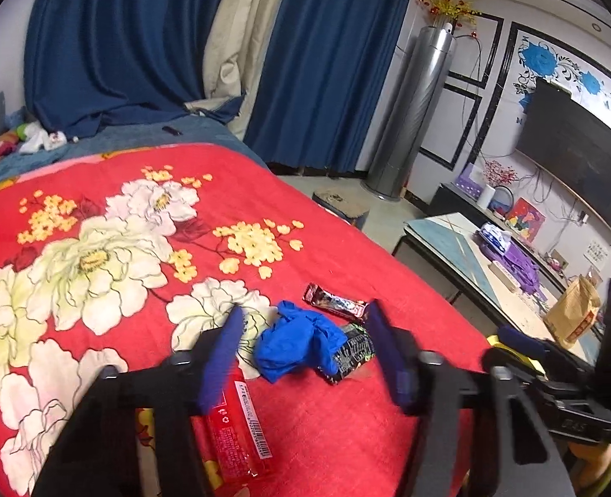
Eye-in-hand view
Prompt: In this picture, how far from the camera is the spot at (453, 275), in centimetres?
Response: approx. 76.5 cm

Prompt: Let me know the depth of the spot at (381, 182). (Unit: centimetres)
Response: approx. 232.3 cm

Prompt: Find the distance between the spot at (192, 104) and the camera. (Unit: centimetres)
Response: approx. 119.3 cm

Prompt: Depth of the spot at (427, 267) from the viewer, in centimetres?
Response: approx. 85.0 cm

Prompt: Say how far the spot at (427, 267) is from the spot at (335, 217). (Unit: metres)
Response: approx. 0.585 m

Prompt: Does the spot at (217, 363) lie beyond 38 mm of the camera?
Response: yes

